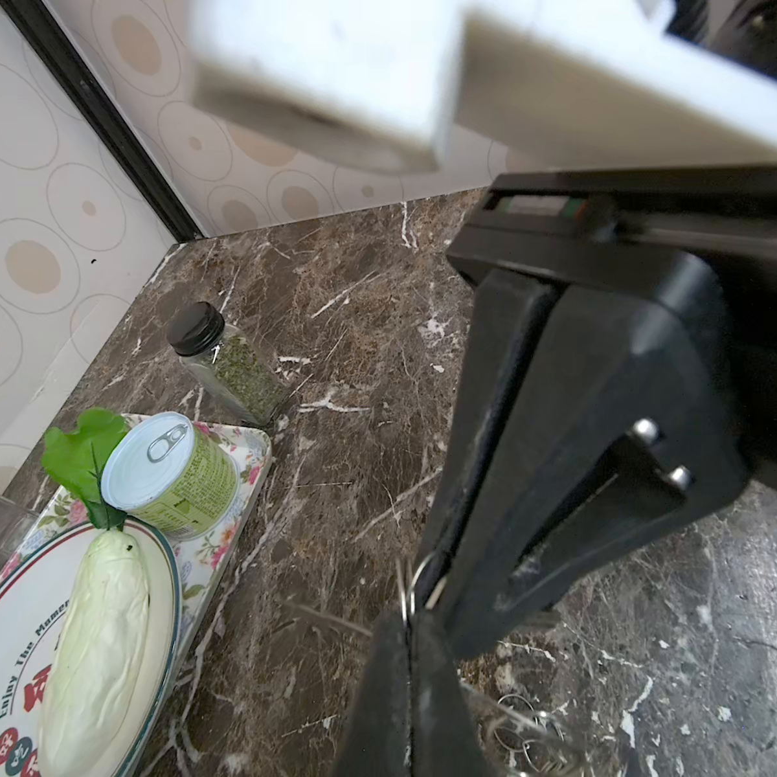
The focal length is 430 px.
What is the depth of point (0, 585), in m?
0.341
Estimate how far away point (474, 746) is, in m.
0.061
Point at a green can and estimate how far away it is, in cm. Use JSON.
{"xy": [171, 476], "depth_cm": 30.5}
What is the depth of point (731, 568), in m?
0.237
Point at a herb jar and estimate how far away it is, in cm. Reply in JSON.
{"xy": [227, 360], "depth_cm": 34.4}
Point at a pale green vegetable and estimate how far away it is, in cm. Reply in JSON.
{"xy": [94, 673], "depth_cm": 25.6}
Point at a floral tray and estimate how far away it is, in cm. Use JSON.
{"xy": [201, 551], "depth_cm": 33.4}
